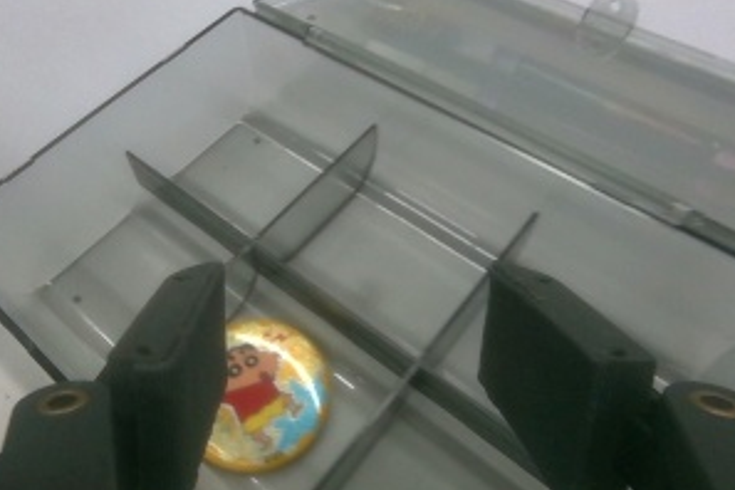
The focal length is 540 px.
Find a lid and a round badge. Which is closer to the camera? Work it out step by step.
Lid: pixel (689, 134), depth ≈ 20.1 cm
Round badge: pixel (270, 416), depth ≈ 15.0 cm
Comparison: 15.0 < 20.1
Closer: round badge
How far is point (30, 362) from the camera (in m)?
0.17
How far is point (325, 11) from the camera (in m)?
0.26
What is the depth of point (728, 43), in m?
0.22
